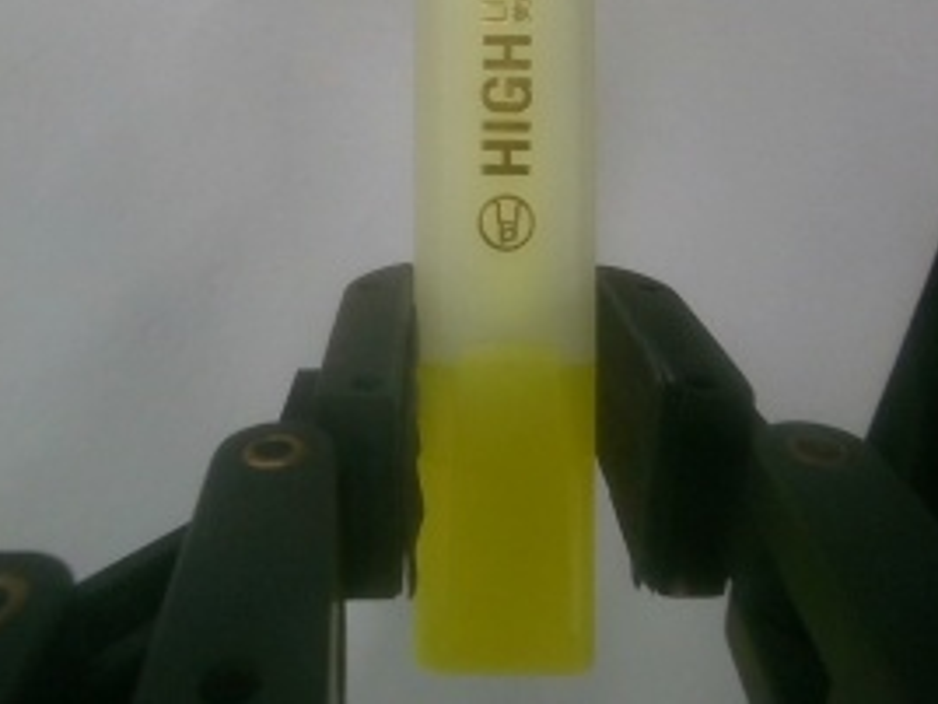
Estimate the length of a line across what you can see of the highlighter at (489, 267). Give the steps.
Real size ≈ 2.1 cm
Opposite edges: (414, 267), (593, 267)
Size in the image = 593 − 414 = 179 px
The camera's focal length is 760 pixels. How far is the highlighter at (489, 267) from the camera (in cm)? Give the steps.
Distance from the camera = focal length × real size ÷ size in the image = 760 × 2.1 ÷ 179 = 8.9 cm
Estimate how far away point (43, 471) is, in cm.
15.7
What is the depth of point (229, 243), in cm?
18.1
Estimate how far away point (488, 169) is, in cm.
8.4
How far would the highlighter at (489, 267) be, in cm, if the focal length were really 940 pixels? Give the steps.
Distance from the camera = focal length × real size ÷ size in the image = 940 × 2.1 ÷ 179 = 11.0 cm
